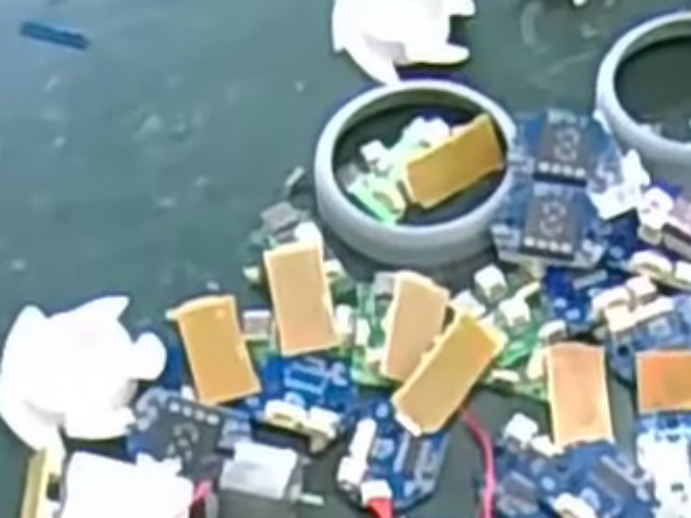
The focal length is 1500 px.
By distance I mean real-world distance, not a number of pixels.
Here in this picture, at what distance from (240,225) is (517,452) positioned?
0.10 m

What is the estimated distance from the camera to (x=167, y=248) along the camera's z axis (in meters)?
0.41

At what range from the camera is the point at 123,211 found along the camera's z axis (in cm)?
42.1

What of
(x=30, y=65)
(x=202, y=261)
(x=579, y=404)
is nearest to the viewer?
(x=579, y=404)

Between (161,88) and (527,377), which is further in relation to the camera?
(161,88)

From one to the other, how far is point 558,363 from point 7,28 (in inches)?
7.90

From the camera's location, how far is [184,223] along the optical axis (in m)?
0.42

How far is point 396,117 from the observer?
42.3 cm

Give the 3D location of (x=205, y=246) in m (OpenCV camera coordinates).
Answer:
(-0.038, -0.003, 0.413)

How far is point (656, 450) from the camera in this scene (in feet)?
1.18

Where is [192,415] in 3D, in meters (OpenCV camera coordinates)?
(-0.038, 0.039, 0.375)

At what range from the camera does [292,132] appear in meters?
0.43

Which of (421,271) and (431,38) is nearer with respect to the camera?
(421,271)

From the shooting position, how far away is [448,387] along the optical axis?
0.37 m

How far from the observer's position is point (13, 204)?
0.42m

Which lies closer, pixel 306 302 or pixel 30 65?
pixel 306 302

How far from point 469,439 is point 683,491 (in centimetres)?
5.4

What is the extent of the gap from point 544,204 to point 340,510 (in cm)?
9.7

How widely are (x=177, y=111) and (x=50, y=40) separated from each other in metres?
0.05

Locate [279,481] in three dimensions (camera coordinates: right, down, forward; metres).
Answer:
(-0.015, 0.052, 0.350)

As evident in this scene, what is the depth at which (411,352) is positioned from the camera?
14.79 inches

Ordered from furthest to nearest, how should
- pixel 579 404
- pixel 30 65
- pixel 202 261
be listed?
pixel 30 65 → pixel 202 261 → pixel 579 404

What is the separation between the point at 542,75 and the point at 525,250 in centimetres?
7.0
